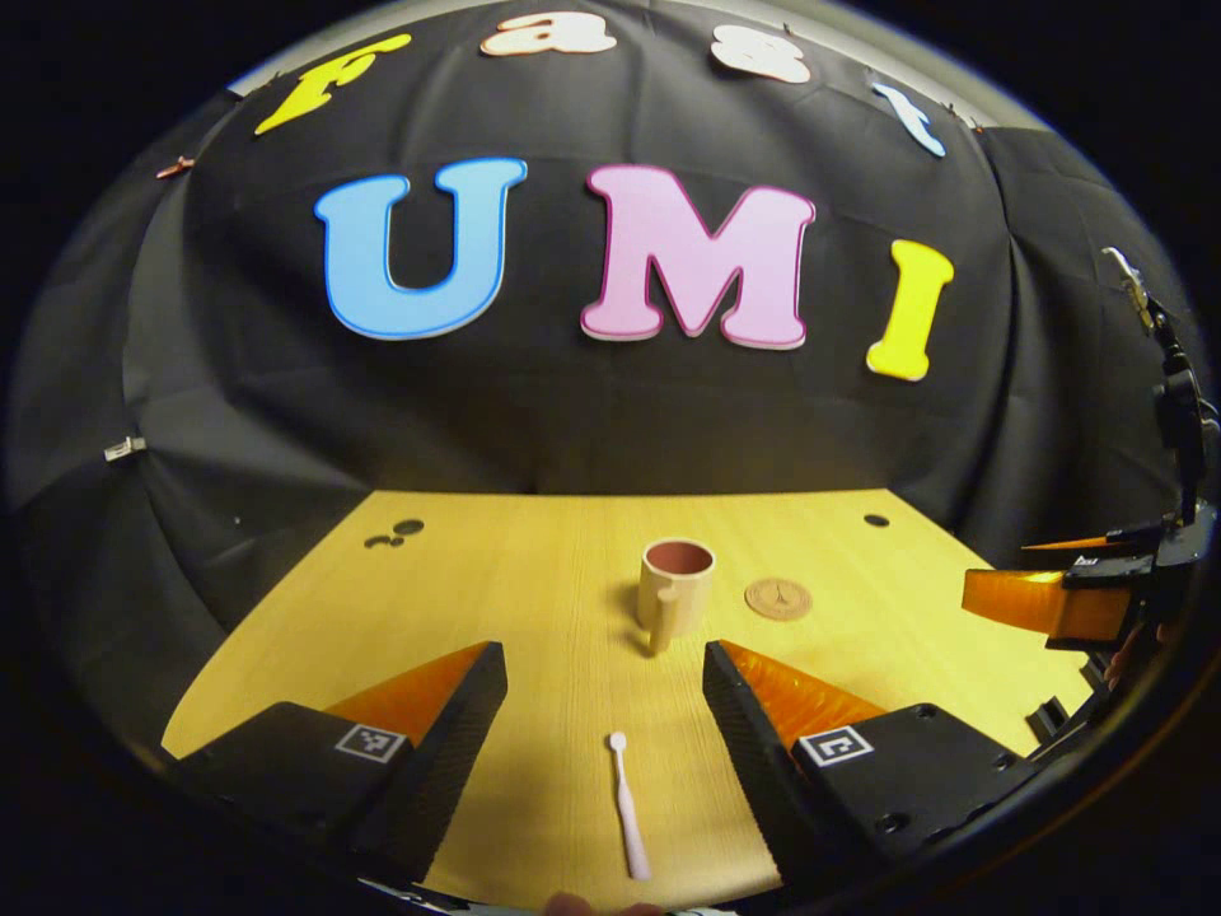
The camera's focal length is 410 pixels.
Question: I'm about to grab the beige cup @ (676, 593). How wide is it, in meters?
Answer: 0.066 m

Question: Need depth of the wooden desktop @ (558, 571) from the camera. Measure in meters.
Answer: 0.516 m

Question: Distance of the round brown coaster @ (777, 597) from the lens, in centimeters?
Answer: 46.7 cm

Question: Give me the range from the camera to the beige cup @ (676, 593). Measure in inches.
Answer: 13.9 in

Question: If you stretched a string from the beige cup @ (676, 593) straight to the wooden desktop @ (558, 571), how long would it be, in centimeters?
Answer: 20.8 cm

